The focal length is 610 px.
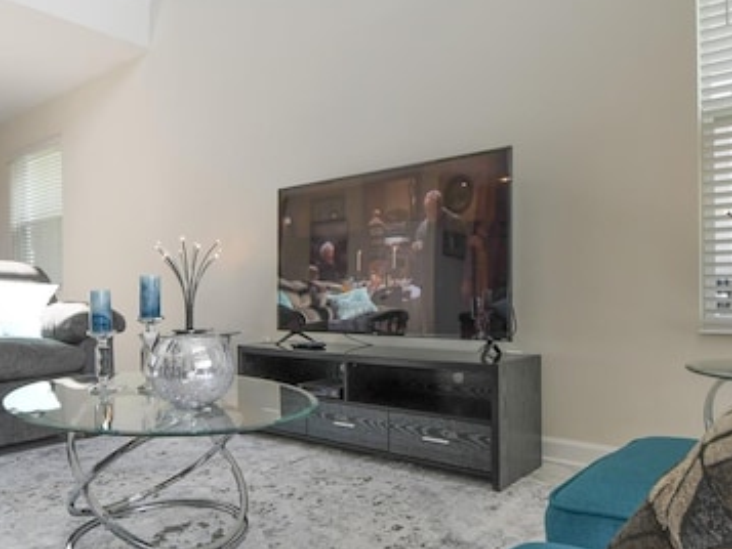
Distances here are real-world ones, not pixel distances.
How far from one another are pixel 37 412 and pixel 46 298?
201cm

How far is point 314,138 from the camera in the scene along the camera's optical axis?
3.54 metres

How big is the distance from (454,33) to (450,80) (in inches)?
9.1

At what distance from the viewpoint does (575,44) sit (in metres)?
2.61

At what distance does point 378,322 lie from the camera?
9.48ft

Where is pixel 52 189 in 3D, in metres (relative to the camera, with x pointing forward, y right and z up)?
(5.62, -2.84, 0.78)

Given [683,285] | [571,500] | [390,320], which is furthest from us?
[390,320]

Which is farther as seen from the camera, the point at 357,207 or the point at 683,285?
the point at 357,207

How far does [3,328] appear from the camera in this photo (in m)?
3.41

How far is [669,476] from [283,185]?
11.1 feet

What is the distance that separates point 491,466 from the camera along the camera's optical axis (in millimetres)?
2336

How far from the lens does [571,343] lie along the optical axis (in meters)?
2.62

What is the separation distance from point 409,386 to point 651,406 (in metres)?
1.06

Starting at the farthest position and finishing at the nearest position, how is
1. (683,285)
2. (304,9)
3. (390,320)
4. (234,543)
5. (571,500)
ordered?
1. (304,9)
2. (390,320)
3. (683,285)
4. (234,543)
5. (571,500)

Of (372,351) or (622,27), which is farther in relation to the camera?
(372,351)

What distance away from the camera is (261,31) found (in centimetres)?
386

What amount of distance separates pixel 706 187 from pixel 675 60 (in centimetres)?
51

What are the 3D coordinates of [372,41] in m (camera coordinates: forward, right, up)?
(3.29, 0.04, 1.25)

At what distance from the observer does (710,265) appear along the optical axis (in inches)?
90.7

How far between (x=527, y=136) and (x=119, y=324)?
2.15m

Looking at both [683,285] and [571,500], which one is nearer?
[571,500]

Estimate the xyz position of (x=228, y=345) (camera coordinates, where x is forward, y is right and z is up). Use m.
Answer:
(1.90, -0.42, -0.22)

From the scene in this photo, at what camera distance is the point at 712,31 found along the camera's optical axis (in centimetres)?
231
